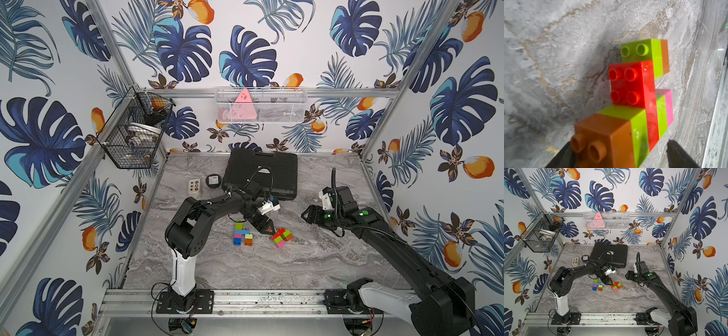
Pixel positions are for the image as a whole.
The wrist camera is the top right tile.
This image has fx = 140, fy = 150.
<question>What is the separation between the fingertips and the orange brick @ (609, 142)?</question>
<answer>3 cm</answer>
